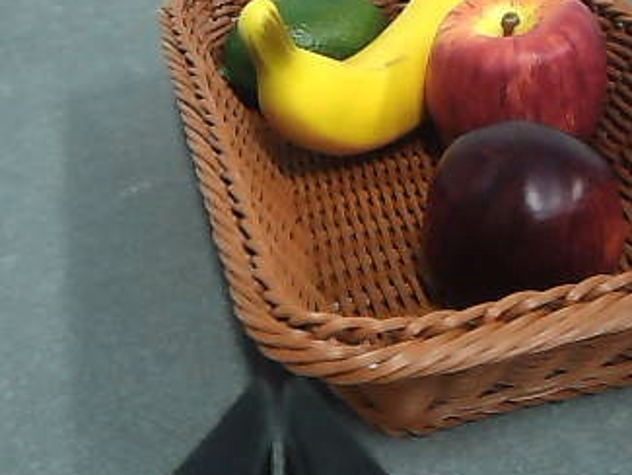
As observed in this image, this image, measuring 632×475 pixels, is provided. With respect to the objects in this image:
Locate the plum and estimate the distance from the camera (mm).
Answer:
(524, 215), 263 mm

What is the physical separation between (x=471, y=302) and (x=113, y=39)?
1.160 feet

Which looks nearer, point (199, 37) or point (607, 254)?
point (607, 254)

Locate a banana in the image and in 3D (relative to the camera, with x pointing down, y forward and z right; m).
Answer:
(389, 47), at (-0.083, 0.382, 0.032)

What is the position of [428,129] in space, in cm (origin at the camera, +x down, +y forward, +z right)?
(-4.9, 40.4, 5.1)

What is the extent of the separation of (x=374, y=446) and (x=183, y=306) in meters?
0.10

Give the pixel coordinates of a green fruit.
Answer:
(325, 24)

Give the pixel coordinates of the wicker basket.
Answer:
[284, 252]

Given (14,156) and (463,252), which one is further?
(14,156)

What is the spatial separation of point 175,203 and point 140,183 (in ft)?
0.09

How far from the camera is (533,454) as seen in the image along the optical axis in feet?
0.87

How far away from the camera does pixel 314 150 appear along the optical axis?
0.40 metres

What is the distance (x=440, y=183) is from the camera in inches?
11.26

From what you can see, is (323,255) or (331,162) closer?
(323,255)

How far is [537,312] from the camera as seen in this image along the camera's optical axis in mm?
223

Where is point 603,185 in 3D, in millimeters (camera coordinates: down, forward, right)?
(-16, 273, 88)

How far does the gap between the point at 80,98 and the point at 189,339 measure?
0.737 feet

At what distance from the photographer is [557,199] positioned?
0.26 meters

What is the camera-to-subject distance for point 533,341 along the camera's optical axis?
21.9cm

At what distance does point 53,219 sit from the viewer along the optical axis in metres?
0.39

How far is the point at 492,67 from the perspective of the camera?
0.33 meters

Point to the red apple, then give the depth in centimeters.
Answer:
(516, 57), 32.4 centimeters
